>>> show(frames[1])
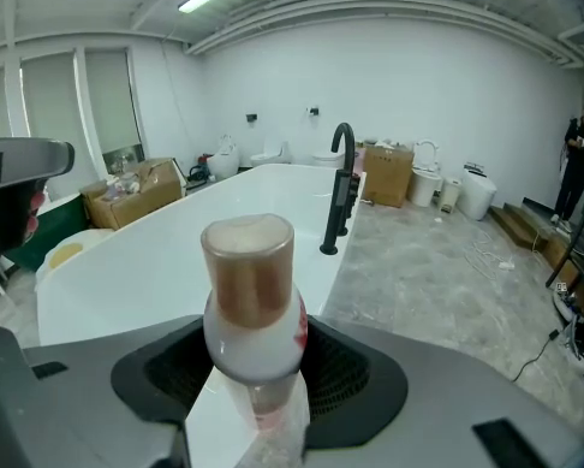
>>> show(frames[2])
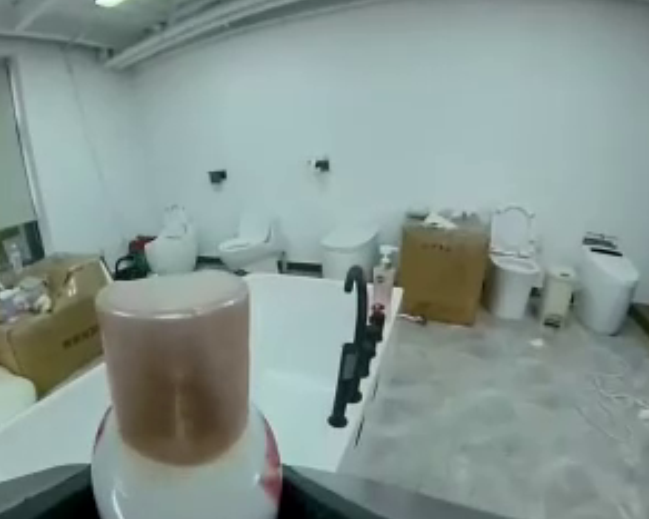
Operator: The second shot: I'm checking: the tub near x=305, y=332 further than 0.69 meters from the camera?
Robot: Yes
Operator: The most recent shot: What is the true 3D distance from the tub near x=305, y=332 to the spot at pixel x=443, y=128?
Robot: Approximately 2.32 meters
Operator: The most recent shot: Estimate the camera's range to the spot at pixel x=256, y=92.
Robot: Approximately 3.30 meters
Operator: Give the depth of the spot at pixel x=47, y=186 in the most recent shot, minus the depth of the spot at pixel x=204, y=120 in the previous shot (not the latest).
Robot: -0.51 meters
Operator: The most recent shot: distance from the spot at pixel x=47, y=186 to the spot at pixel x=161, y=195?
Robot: Approximately 1.45 meters
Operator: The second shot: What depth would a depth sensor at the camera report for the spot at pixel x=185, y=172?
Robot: Approximately 3.71 meters
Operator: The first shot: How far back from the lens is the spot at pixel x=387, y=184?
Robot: Approximately 2.01 meters
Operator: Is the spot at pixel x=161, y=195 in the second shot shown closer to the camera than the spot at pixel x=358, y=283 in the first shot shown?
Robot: No
